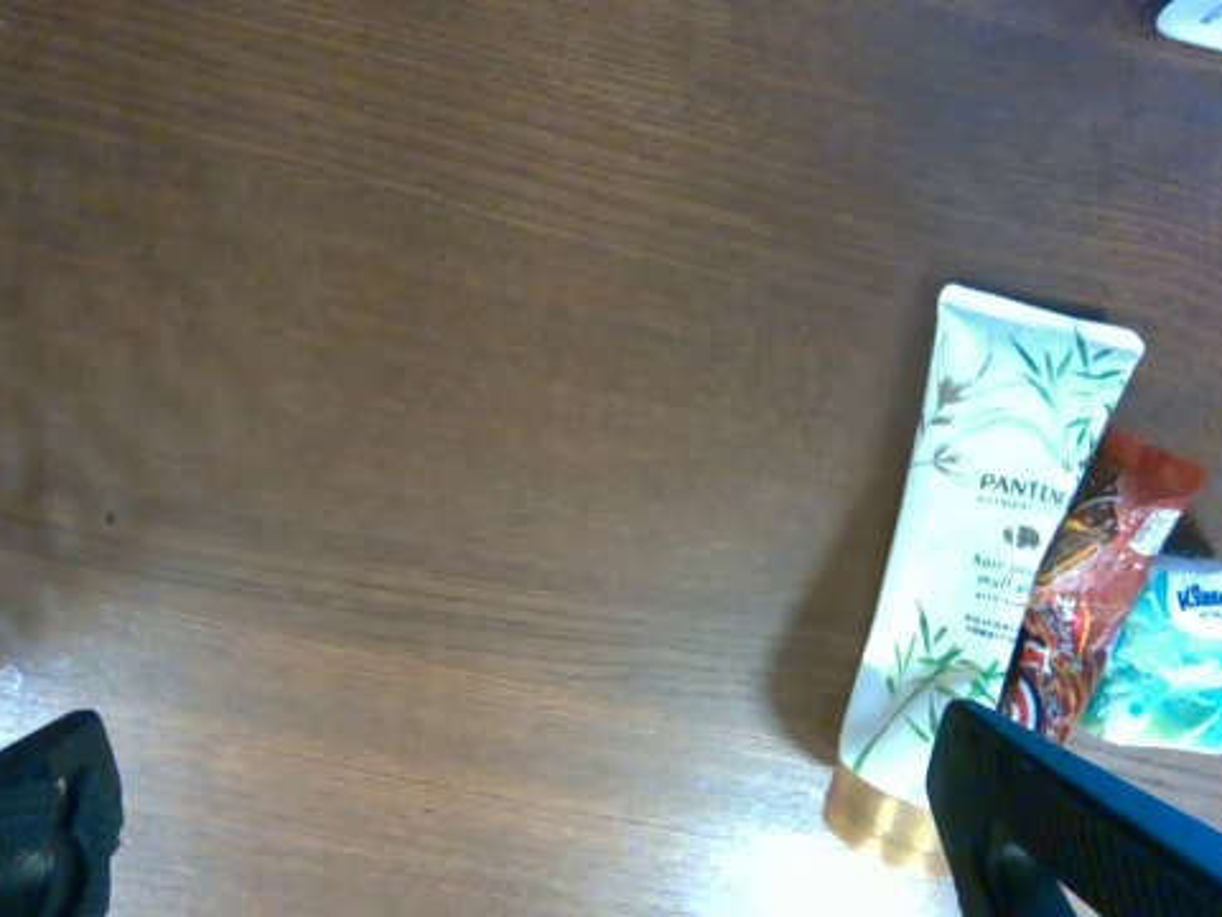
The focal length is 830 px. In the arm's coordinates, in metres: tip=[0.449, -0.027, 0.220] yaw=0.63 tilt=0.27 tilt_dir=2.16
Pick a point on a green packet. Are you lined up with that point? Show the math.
Green packet: pixel (1164, 704)
Going straight down, the gripper lands at: (522, 435)
Gap right in the picture ≈ 0.248 m
Gap up in the picture ≈ -0.098 m
Picture right, in the arm's axes = (cos(yaw), sin(yaw)) = (cos(0.63), sin(0.63)) = (0.808, 0.589)
Picture up, in the arm's axes = (-sin(yaw), cos(yaw)) = (-0.589, 0.808)
Move = gap right × picture right + gap up × picture up = 0.248 × (0.808, 0.589) + (-0.098) × (-0.589, 0.808) = (0.258, 0.067) m
Goal = tip + move = (0.449, -0.027) + (0.258, 0.067) = (0.707, 0.040) m
Length of the move = √(0.258² + 0.067²) = 0.267 m
Lined up (within 0.02 m)? 0.267 ≥ 0.02, so no
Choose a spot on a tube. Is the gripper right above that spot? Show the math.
Tube: pixel (1027, 368)
Going straight down, the gripper lands at: (522, 435)
Gap right in the picture ≈ 0.181 m
Gap up in the picture ≈ 0.030 m
Picture right, in the arm's axes = (cos(yaw), sin(yaw)) = (cos(0.63), sin(0.63)) = (0.808, 0.589)
Picture up, in the arm's axes = (-sin(yaw), cos(yaw)) = (-0.589, 0.808)
Move = gap right × picture right + gap up × picture up = 0.181 × (0.808, 0.589) + 0.030 × (-0.589, 0.808) = (0.129, 0.131) m
Goal = tip + move = (0.449, -0.027) + (0.129, 0.131) = (0.578, 0.104) m
Length of the move = √(0.129² + 0.131²) = 0.184 m
Lined up (within 0.02 m)? 0.184 ≥ 0.02, so no
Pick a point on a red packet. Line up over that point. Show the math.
Red packet: pixel (1141, 485)
Going straight down, the gripper lands at: (522, 435)
Gap right in the picture ≈ 0.221 m
Gap up in the picture ≈ -0.010 m
Picture right, in the arm's axes = (cos(yaw), sin(yaw)) = (cos(0.63), sin(0.63)) = (0.808, 0.589)
Picture up, in the arm's axes = (-sin(yaw), cos(yaw)) = (-0.589, 0.808)
Move = gap right × picture right + gap up × picture up = 0.221 × (0.808, 0.589) + (-0.010) × (-0.589, 0.808) = (0.184, 0.122) m
Goal = tip + move = (0.449, -0.027) + (0.184, 0.122) = (0.633, 0.095) m
Length of the move = √(0.184² + 0.122²) = 0.221 m
Lined up before moving (within 0.02 m)? 0.221 ≥ 0.02, so no
